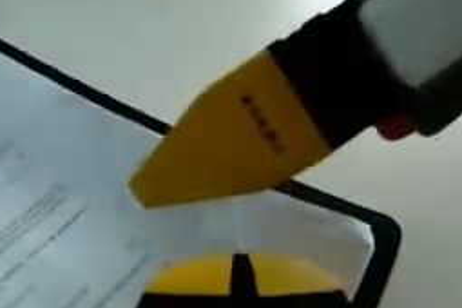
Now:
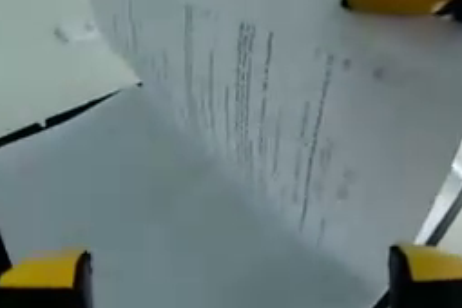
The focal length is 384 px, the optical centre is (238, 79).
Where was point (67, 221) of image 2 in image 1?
out of view
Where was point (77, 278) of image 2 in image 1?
on the gripper
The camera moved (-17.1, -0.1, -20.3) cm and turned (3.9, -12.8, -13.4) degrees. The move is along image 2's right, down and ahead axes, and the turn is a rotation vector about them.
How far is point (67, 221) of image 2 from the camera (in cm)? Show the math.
Match in image 1: out of view, so can't triangulate
Depth by eye ≈ 24.7 cm
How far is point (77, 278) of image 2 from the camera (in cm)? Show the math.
Match in image 1: it moves with the camera, so can't triangulate
Depth by eye ≈ 8.3 cm
